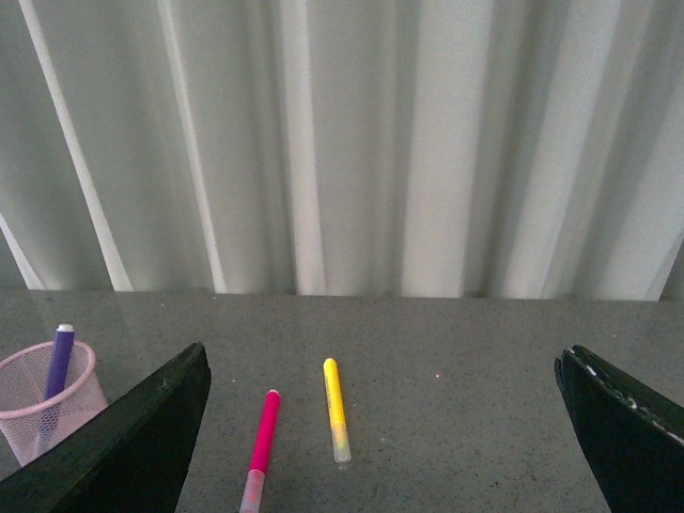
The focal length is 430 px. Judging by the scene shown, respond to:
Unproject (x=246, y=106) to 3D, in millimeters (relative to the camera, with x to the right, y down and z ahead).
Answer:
(-124, -201, 548)

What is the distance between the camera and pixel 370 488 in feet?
1.23

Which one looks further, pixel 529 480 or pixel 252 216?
pixel 252 216

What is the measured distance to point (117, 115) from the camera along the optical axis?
21.64 inches

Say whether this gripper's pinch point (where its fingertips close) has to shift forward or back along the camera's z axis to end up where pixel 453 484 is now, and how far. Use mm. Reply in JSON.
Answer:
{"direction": "forward", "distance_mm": 277}

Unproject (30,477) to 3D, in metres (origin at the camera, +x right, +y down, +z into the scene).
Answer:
(-0.045, 0.031, 0.060)

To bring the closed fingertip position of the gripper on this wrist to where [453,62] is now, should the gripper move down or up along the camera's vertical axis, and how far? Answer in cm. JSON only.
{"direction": "up", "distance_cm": 25.1}

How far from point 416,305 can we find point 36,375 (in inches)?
18.23

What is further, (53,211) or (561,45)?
(53,211)

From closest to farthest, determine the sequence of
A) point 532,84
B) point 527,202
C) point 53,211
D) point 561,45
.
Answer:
point 561,45 < point 532,84 < point 527,202 < point 53,211

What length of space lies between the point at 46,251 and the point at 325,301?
0.44 metres

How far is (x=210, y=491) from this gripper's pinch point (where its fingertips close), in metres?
0.35

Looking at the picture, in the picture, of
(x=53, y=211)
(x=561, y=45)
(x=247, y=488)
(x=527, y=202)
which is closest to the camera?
(x=247, y=488)

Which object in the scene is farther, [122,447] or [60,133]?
[60,133]

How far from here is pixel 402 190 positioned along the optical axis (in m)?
0.59

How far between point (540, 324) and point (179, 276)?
0.56 meters

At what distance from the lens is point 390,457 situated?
1.320ft

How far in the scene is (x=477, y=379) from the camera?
49.0 cm

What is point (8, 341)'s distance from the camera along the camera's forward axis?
1.869ft

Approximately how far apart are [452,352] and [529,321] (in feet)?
0.45

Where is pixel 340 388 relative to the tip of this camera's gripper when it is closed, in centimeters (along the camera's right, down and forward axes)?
(-1.0, 12.2, 38.3)

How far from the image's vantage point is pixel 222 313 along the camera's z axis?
61.7 cm

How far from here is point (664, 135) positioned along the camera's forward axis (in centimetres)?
52.9

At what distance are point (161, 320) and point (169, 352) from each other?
77 mm

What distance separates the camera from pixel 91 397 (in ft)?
1.26

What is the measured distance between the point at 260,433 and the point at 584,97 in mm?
521

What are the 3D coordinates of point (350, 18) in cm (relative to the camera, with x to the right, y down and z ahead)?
(0.9, -27.2, 47.3)
